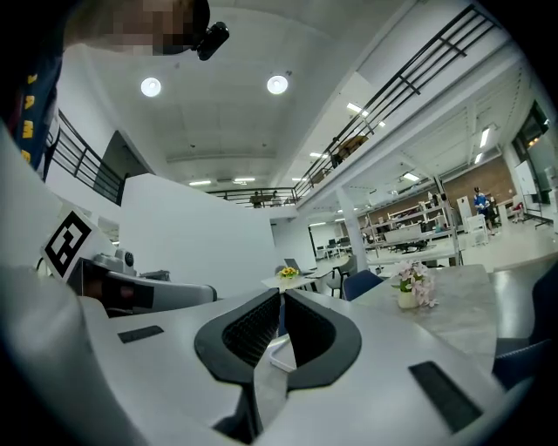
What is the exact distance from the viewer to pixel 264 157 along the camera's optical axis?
19.986ft

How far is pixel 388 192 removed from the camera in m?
2.14

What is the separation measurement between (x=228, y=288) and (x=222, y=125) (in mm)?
5447

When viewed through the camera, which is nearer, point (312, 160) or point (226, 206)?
point (226, 206)

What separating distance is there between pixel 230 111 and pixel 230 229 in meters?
4.24

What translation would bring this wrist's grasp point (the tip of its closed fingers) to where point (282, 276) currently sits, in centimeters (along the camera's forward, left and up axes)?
(127.8, -4.6, -49.5)

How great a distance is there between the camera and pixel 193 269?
2010 millimetres

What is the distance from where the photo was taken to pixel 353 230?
116.22 inches

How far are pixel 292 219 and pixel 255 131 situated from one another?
4.19 meters

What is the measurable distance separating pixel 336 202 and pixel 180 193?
17.731 ft

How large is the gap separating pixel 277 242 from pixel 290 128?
15.846 feet

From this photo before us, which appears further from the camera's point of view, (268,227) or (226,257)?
(268,227)

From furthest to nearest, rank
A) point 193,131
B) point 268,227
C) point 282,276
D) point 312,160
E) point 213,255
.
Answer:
point 312,160 > point 193,131 > point 268,227 > point 213,255 > point 282,276

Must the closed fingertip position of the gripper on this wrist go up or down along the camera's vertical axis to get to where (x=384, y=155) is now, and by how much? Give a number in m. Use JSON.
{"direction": "up", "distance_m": 1.393}

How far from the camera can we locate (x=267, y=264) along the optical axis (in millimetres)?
2974

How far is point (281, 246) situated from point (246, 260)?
3.28m

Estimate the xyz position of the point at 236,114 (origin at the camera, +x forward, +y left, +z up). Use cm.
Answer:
(373.8, 151.7, 399.6)

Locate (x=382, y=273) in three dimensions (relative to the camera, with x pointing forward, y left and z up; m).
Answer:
(2.696, -2.575, -1.190)

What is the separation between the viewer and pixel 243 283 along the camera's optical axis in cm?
252.4

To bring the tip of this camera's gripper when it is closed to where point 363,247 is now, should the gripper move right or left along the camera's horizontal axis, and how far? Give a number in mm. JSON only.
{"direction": "right", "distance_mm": 2034}

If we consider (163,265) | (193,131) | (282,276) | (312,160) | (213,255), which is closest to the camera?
(282,276)

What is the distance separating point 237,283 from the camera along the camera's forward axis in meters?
2.45

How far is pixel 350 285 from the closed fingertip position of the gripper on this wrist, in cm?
91.5

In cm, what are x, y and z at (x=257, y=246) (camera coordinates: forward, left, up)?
(296.1, 49.5, -45.0)

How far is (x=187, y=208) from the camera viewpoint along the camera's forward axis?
223.9 centimetres

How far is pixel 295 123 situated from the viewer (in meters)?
4.18

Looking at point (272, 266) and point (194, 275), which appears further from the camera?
point (272, 266)
